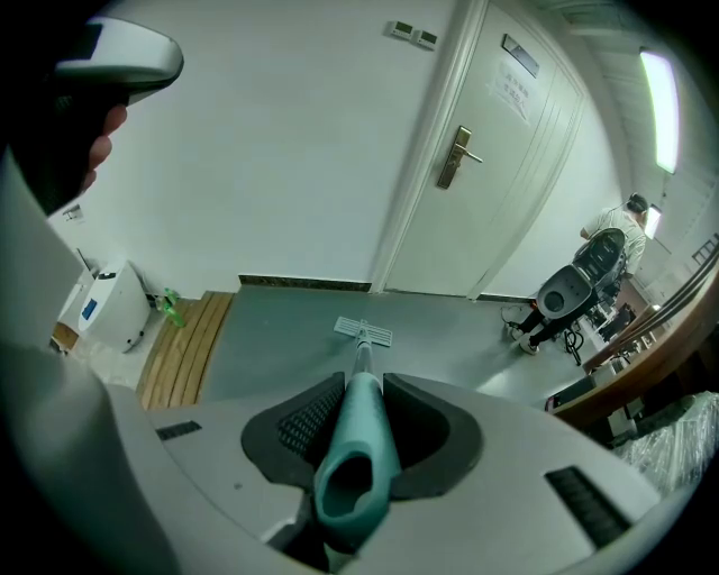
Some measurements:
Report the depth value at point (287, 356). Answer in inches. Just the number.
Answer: 35.0
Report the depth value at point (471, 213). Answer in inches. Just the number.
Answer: 39.4
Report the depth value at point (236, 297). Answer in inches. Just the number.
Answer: 41.9
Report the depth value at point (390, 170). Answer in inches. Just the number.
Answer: 30.7
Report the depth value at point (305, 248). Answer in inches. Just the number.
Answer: 41.2
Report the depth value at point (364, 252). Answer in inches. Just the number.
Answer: 44.4
